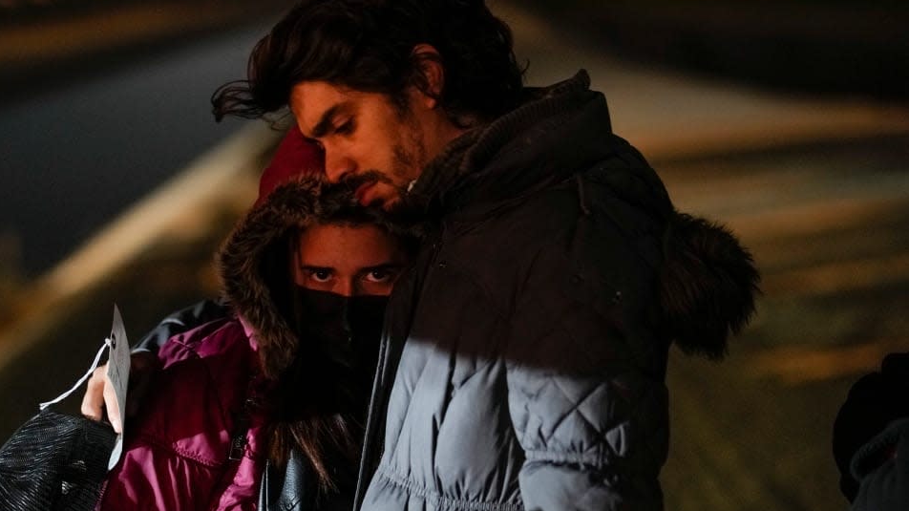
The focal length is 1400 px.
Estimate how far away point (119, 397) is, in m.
2.326
